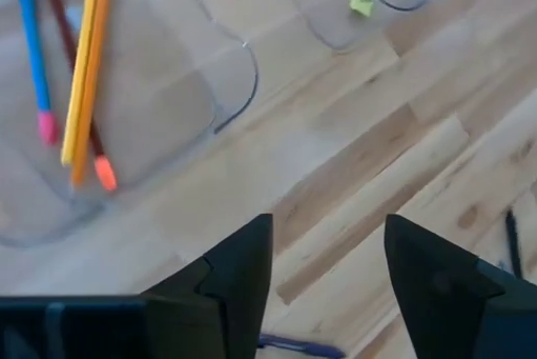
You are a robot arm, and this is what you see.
To set a sponge in the same half of the image as the yellow pencil at (x=71, y=112), should the robot put it in the right or left half?
Answer:
left
In a 1x2 grid whose cells are indexed by decreasing x, which cell contains the yellow pencil at (x=71, y=112), column 0 or column 1?
Answer:
column 1
